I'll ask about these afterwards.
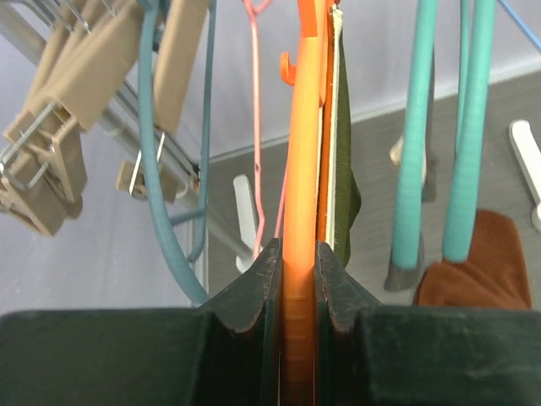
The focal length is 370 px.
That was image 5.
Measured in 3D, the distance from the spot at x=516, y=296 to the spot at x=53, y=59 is 59.6 cm.
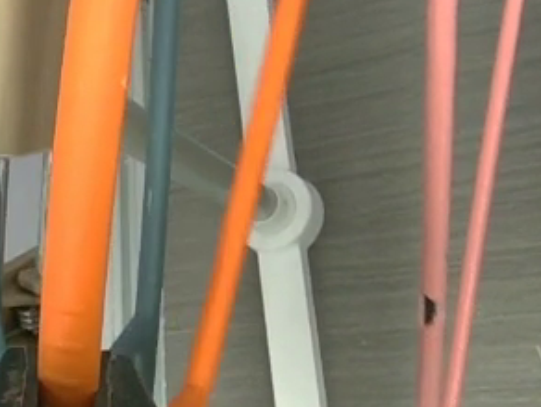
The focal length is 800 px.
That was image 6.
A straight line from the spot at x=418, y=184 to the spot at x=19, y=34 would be 44.4 cm long.
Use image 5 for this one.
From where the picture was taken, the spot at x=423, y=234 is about 59.0 cm away.
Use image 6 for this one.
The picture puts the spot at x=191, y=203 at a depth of 60.6 cm.
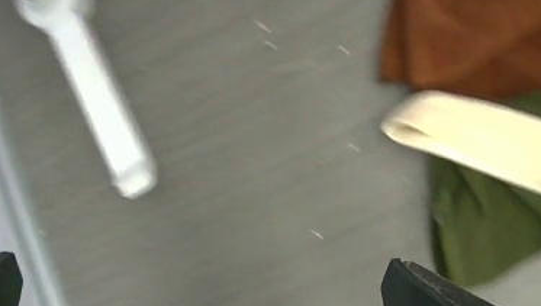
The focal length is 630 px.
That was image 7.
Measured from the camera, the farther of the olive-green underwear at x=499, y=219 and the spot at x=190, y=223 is the spot at x=190, y=223.
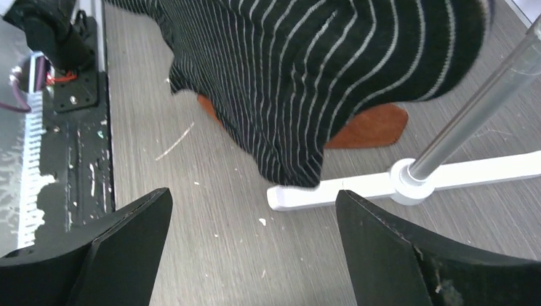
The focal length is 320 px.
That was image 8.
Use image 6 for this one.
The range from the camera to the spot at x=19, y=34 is 13.5 cm.
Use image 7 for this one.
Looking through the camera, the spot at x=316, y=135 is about 47.9 cm away.
